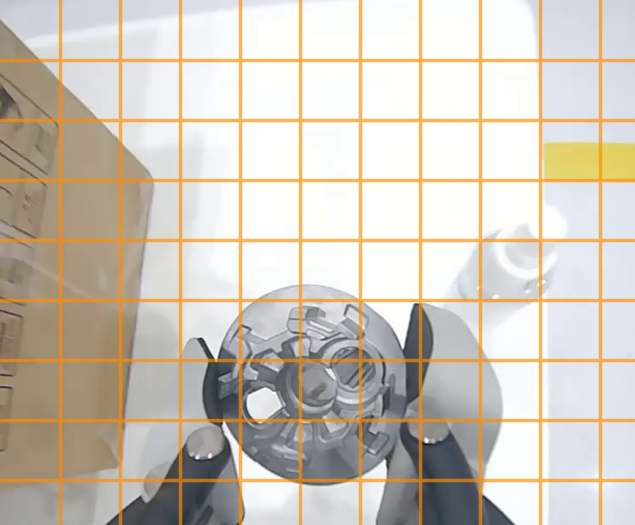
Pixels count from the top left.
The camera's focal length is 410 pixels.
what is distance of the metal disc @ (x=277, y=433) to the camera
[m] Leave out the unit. 0.109
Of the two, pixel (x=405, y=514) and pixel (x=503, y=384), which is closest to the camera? pixel (x=405, y=514)
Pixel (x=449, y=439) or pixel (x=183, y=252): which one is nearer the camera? pixel (x=449, y=439)
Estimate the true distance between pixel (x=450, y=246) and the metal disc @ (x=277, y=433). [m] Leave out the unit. 0.220
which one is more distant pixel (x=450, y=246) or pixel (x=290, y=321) pixel (x=450, y=246)
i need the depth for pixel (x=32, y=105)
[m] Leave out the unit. 0.231
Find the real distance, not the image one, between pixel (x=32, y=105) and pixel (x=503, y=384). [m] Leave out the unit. 0.325
